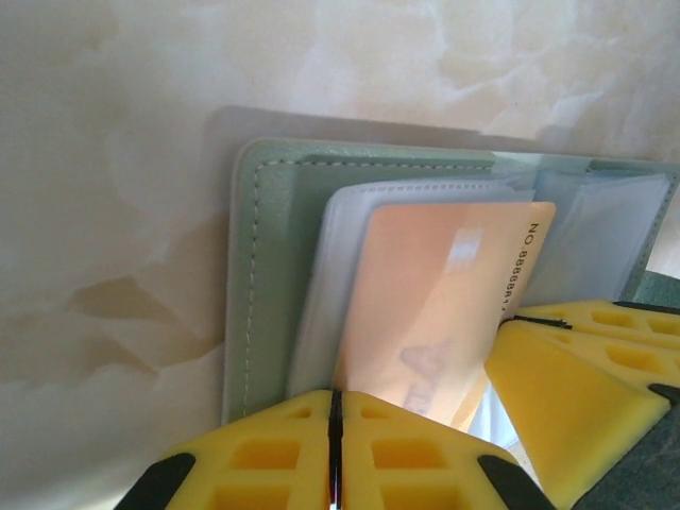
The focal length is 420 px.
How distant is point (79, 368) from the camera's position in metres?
0.067

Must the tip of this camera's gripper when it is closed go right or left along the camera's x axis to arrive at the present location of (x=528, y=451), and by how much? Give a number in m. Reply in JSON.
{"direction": "right", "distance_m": 0.045}

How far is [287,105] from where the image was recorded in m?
0.068

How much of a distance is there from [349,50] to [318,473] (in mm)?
66

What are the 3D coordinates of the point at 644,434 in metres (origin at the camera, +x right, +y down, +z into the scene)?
(0.060, 0.034, 0.079)

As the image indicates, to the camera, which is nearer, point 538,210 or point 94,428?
point 94,428

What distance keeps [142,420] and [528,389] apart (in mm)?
85

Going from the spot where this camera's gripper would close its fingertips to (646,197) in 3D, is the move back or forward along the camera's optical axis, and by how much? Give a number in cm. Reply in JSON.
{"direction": "forward", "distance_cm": 3.6}

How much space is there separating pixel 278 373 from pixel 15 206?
0.173ft

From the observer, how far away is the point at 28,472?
0.069 m

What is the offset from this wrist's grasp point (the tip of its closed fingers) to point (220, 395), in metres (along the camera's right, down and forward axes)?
(-0.023, -0.007, -0.010)

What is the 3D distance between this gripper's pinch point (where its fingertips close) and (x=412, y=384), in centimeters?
2.0

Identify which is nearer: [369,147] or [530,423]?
[369,147]

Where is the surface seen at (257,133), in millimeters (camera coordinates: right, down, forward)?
(-12, -20, 67)

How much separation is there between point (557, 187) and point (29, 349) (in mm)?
117

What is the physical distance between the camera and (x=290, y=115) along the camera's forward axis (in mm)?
69

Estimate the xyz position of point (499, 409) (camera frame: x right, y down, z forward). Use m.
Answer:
(0.055, 0.050, 0.137)

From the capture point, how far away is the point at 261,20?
6.1cm

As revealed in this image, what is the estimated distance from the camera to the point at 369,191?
71 millimetres

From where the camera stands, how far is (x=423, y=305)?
90mm

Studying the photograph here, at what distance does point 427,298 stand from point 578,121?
6.7 cm

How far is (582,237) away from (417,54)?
0.253ft

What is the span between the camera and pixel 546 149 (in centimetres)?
10.7

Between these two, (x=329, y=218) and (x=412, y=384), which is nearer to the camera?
(x=329, y=218)

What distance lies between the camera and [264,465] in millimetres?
72
